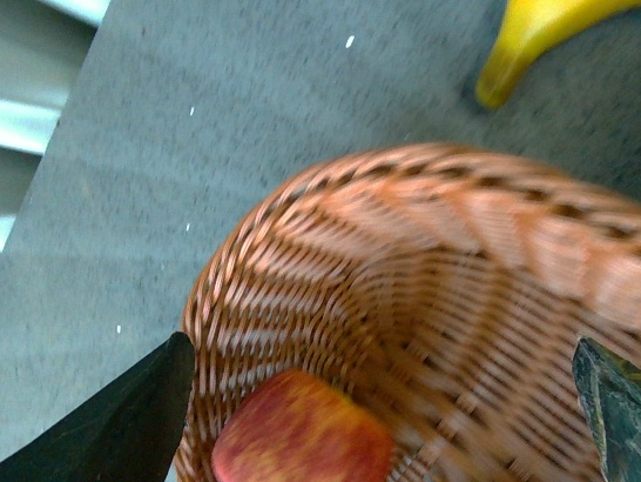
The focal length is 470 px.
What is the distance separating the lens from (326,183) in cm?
19.2

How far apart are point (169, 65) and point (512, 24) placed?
0.848 feet

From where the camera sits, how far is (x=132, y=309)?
0.360 m

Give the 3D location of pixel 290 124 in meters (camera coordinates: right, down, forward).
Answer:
(-0.018, -0.073, 0.294)

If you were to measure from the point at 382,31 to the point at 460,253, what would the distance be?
0.138m

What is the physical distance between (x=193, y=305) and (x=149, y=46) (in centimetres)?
25.1

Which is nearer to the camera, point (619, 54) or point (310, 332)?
point (619, 54)

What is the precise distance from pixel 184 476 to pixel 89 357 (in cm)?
20.2

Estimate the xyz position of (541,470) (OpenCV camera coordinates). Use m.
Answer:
(0.091, 0.094, 0.185)

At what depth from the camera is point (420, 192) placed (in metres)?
0.174

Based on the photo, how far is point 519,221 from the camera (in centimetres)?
15.9

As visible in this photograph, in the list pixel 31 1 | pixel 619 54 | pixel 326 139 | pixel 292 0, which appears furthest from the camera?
pixel 31 1

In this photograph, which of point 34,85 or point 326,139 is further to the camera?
point 34,85

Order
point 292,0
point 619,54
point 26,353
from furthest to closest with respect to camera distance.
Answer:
point 26,353
point 292,0
point 619,54

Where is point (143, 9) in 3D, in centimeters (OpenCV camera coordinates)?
(-14.4, -18.8, 38.9)

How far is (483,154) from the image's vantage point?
6.14 inches

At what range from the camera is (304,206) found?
0.197 meters

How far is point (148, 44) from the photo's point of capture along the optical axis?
38.0 cm

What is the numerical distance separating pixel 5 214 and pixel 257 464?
41.2 centimetres

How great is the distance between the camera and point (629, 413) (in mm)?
80

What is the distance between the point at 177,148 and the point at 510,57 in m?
0.237

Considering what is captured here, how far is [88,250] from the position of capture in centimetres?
39.8

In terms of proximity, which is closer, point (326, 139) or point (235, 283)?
point (235, 283)
